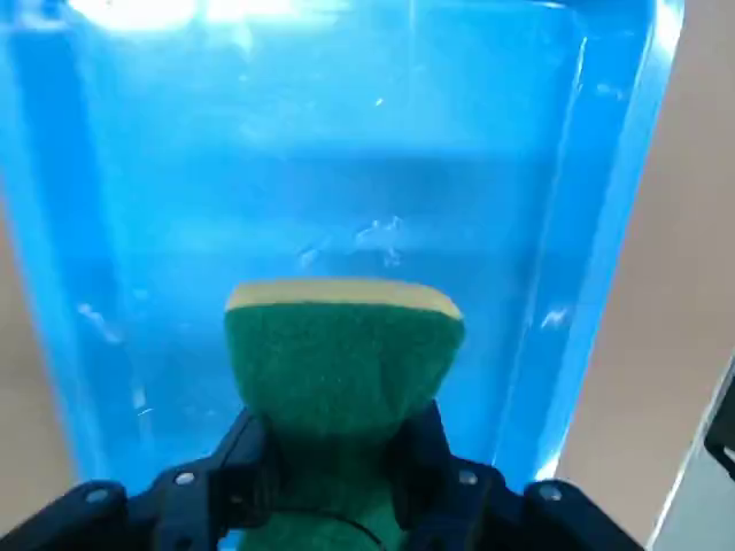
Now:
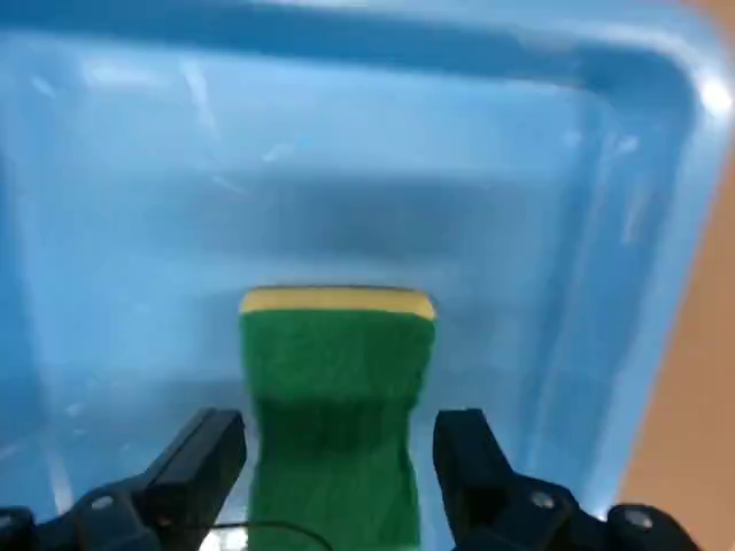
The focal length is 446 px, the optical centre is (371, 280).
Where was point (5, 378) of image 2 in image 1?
[84, 259]
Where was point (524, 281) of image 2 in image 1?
[515, 177]
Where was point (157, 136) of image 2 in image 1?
[200, 47]
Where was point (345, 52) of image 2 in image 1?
out of view
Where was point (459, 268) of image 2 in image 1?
[458, 164]
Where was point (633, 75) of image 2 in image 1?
out of view
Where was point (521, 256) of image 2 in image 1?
[512, 153]
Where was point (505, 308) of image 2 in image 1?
[499, 201]
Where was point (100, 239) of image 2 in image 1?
[154, 141]
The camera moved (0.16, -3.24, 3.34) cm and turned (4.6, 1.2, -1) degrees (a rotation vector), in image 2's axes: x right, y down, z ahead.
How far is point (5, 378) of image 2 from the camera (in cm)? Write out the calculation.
Match in image 1: (84, 259)
Lens distortion: small
Without the rotation = (84, 259) rotated by (-4.6, -1.2, 1) degrees = (71, 290)
Shift in y = 290 − 378 = -88 px
Pixels from centre = 290 − 280 = 10 px
Depth = (focal length × move down − pixels from centre × move ahead) / shift = (446 × (-3.24) − 10 × 3.34) / (-88) = (-1445.04 − 33.4) / (-88) = -1478.44 / (-88) = 16.8 cm
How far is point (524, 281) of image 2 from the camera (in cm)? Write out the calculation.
Match in image 1: (515, 177)
Lens distortion: small
Without the rotation = (515, 177) rotated by (-4.6, -1.2, 1) degrees = (504, 217)
Shift in y = 217 − 281 = -64 px
Pixels from centre = 217 − 280 = -63 px
Depth = (focal length × move down − pixels from centre × move ahead) / shift = (446 × (-3.24) − (-63) × 3.34) / (-64) = (-1445.04 − (-210.42)) / (-64) = -1234.62 / (-64) = 19.3 cm
